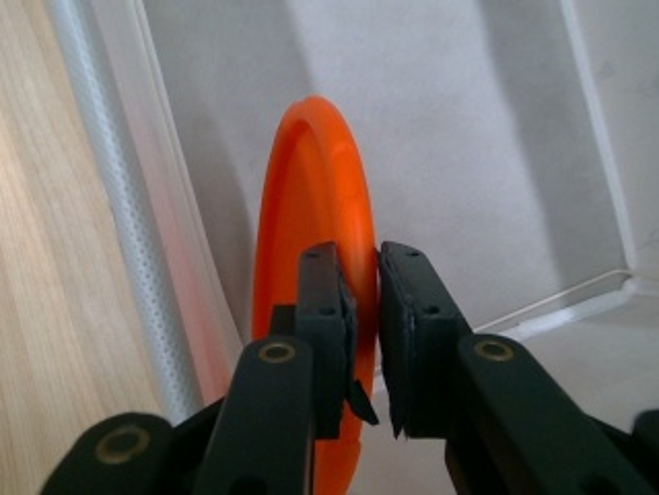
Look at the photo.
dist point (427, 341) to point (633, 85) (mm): 289
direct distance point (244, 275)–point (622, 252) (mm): 258
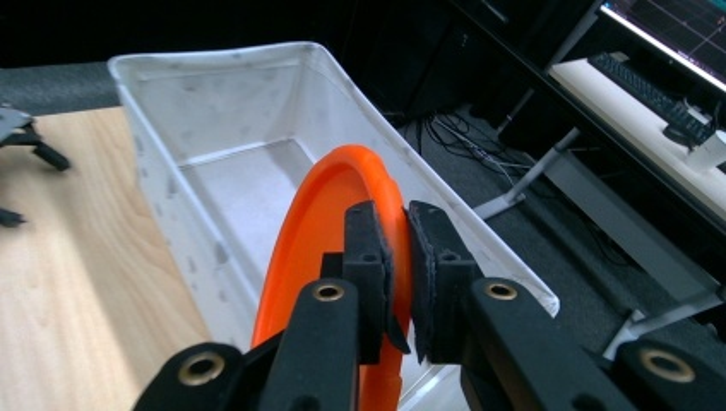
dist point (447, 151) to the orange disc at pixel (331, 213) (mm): 2016
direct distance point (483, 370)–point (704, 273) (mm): 1892
